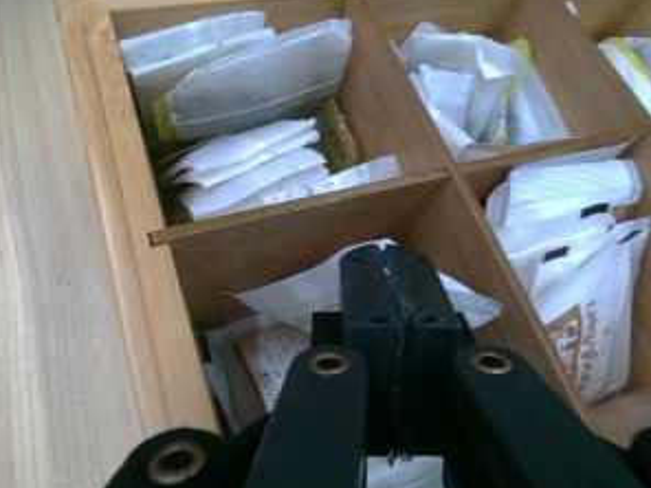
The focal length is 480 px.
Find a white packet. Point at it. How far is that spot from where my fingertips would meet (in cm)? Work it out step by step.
Where the fingertips would meet: pixel (379, 278), depth ≈ 11.2 cm
White packet: pixel (225, 100), depth ≈ 13.8 cm
Ahead = object depth - fingertip depth = 13.8 - 11.2 = 2.6 cm
Right of the fingertips ≈ -4.2 cm
Down from the fingertips ≈ -5.0 cm
Straight-line distance = √(ahead² + right² + down²) = √(2.6² + (-4.2)² + (-5.0)²) = 7.0 cm
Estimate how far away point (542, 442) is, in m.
0.054
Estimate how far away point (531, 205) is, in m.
0.129
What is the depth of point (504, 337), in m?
0.106
